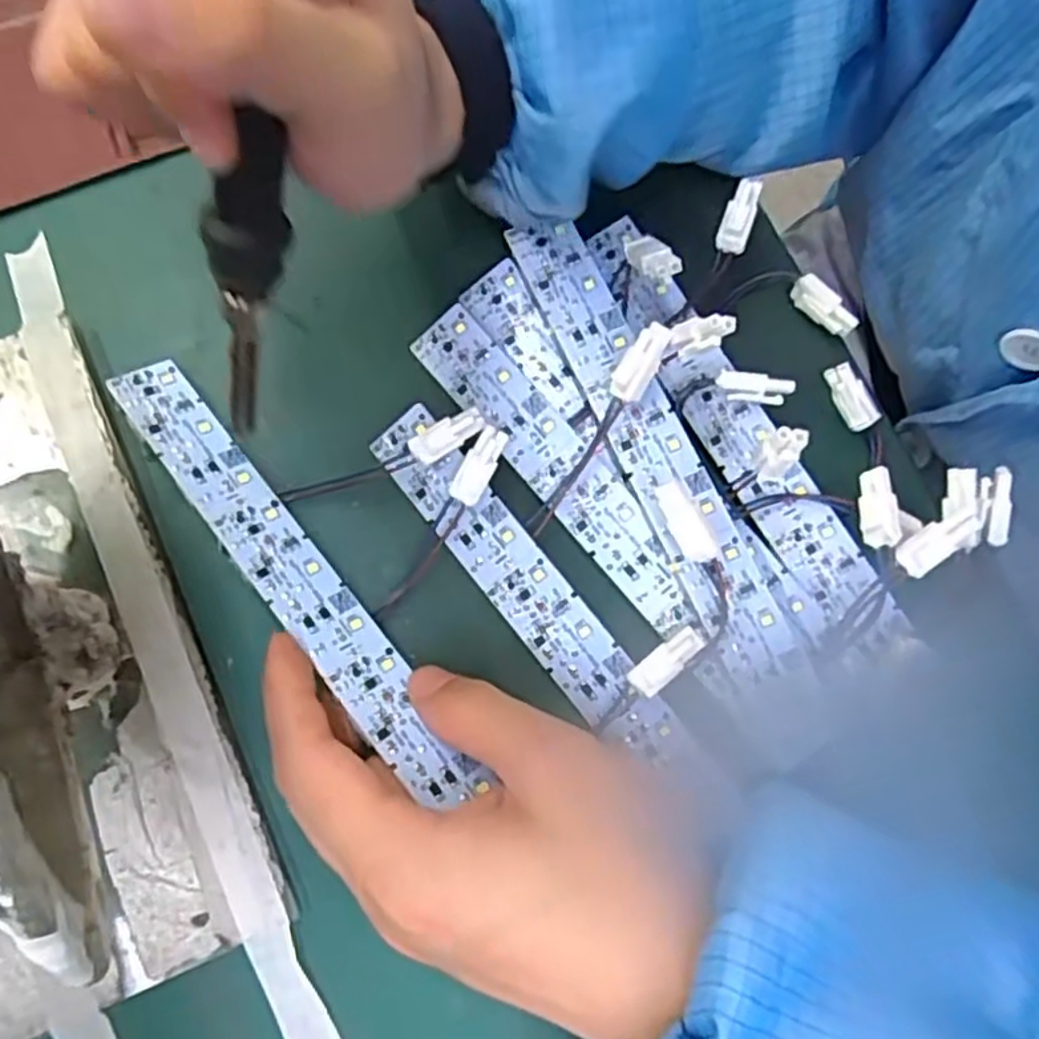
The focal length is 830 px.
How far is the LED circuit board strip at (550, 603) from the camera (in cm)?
27.5
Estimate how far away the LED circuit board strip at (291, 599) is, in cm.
26.7
